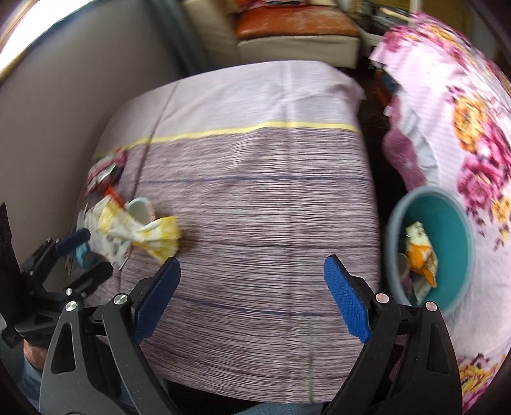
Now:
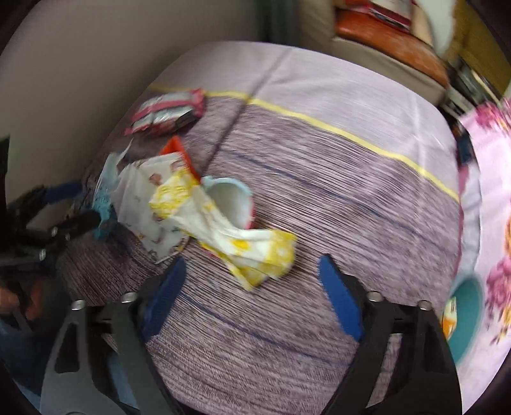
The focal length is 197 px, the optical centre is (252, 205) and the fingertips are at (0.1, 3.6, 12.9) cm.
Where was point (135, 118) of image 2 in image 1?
[87, 182]
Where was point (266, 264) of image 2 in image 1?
[164, 241]
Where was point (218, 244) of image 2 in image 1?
[136, 238]
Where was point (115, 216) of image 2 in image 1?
[89, 248]
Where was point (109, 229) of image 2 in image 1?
[91, 259]
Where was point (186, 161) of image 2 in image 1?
[114, 197]
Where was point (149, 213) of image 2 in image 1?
[104, 237]
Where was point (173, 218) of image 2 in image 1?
[110, 231]
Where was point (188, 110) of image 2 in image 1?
[114, 166]
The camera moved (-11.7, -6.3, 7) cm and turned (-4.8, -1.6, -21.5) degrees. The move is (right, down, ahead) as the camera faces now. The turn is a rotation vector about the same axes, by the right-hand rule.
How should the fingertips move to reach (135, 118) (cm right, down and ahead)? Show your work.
In image 1: (87, 182)
Lens distortion: too large to triangulate
Estimated depth ≈ 22.1 cm
Right of the camera ≈ -16.3 cm
Down from the camera ≈ -12.3 cm
From the fingertips = (right, down, depth) - fingertips = (-16.3, -12.3, 22.1) - (0.1, 3.6, 12.9) = (-16.4, -15.9, 9.2) cm
Between the fingers? no
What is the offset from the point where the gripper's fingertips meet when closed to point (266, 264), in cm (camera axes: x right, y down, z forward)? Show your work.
In image 1: (164, 241)
Lens distortion: too large to triangulate
Estimated depth ≈ 15.0 cm
Right of the camera = (x - centre x) × depth / focal length = (266 - 252) × 15.0 / 197 = 1.1 cm
Down from the camera = (y - centre y) × depth / focal length = (264 - 205) × 15.0 / 197 = 4.5 cm
From the fingertips = (right, down, depth) - fingertips = (1.1, 4.5, 15.0) - (0.1, 3.6, 12.9) = (1.0, 0.9, 2.1) cm
Between the fingers? no
